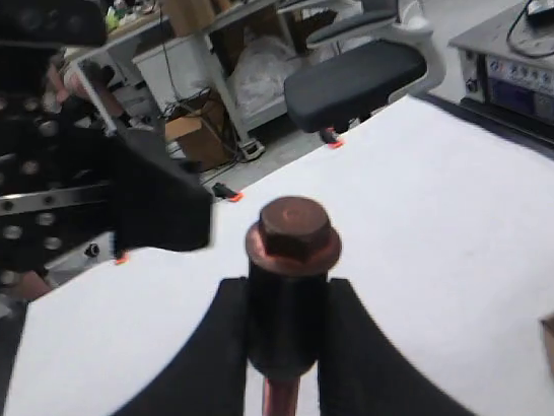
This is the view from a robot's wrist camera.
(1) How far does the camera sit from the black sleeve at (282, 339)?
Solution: 10.7 cm
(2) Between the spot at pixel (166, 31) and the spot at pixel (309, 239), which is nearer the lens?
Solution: the spot at pixel (309, 239)
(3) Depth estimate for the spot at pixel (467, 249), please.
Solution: 43.4 cm
